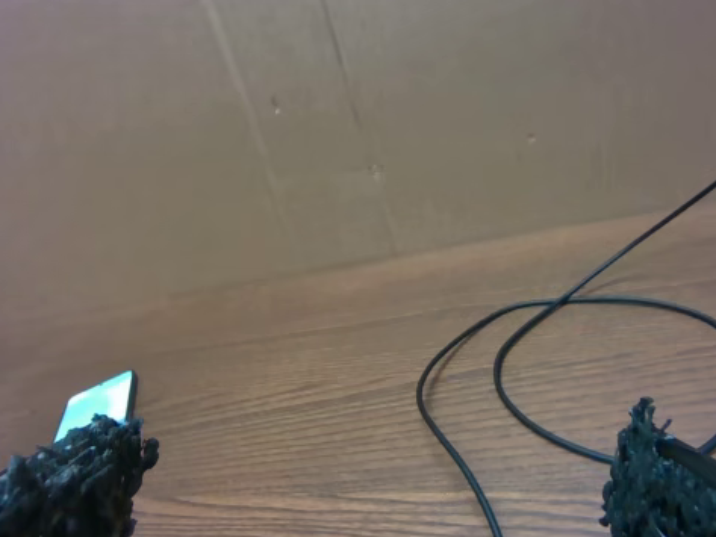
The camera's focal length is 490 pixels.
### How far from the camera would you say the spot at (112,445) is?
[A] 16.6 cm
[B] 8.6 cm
B

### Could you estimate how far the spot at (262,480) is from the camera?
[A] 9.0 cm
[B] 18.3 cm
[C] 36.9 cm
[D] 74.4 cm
C

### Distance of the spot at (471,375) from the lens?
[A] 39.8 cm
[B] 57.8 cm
A

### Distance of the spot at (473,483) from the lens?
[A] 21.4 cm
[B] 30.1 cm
B

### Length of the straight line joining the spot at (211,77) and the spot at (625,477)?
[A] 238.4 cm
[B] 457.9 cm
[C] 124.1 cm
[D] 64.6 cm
D

